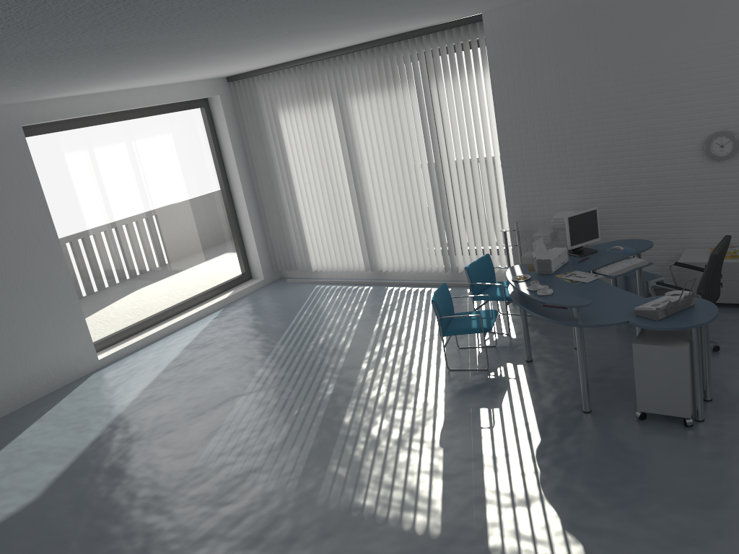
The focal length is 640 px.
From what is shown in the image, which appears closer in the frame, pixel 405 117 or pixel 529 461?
pixel 529 461

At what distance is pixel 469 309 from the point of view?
7.47m

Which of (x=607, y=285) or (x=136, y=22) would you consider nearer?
(x=136, y=22)

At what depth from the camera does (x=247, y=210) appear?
9.86 m

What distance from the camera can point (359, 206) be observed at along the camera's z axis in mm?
8883

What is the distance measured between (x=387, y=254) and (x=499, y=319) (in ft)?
7.81

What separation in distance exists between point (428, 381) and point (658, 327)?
2.20m

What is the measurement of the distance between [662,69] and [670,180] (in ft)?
3.60

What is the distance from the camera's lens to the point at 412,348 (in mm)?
6686

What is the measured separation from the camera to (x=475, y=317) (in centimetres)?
609

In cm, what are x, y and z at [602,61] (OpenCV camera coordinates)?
(236, -219, 650)

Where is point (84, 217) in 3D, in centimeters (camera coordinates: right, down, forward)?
(-358, -75, 805)

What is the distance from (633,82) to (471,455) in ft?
13.6

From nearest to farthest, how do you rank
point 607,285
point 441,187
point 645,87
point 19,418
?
point 607,285, point 645,87, point 19,418, point 441,187

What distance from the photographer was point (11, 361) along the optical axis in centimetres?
703

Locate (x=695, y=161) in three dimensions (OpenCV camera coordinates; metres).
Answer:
(3.22, -1.15, 6.33)

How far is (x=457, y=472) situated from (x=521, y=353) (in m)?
1.94

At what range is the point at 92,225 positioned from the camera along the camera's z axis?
8.14 meters

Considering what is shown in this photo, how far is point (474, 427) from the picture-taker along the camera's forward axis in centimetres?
498

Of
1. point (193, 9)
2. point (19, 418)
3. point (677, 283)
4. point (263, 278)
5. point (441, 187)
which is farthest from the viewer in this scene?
point (263, 278)

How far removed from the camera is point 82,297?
804 cm

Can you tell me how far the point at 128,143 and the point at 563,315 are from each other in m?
6.33

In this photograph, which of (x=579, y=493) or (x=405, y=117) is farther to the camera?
(x=405, y=117)
